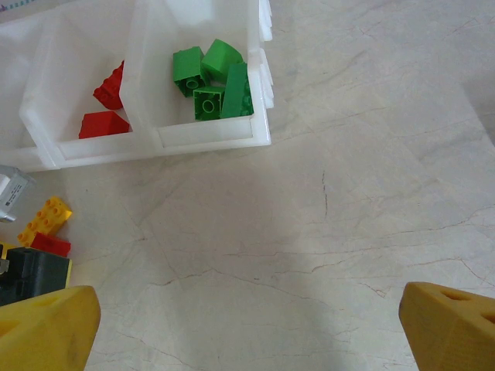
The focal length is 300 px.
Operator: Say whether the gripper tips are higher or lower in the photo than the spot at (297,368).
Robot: In the photo, the gripper tips appear higher than the spot at (297,368).
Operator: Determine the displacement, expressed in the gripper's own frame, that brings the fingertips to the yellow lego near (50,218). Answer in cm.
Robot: It's 22 cm to the left, 11 cm down and 22 cm forward.
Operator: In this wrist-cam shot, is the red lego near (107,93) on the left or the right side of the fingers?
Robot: Pretty sure it's left.
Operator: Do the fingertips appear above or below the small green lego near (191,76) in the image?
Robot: The fingertips appear below the small green lego near (191,76) in the image.
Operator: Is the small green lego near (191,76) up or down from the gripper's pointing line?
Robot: Shift up.
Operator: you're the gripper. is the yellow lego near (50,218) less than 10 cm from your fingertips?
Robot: no
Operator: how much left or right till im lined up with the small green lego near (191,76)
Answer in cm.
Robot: Best guess: 6 cm to the left.
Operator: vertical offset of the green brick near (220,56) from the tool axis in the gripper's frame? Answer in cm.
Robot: The gripper's vertical error to the green brick near (220,56), expressed in its own frame, is 5 cm up.
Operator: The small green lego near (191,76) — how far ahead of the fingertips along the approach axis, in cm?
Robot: Approximately 27 cm.
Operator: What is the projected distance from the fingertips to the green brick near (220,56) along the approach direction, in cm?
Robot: 28 cm from the fingertips.
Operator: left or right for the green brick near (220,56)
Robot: That's left.
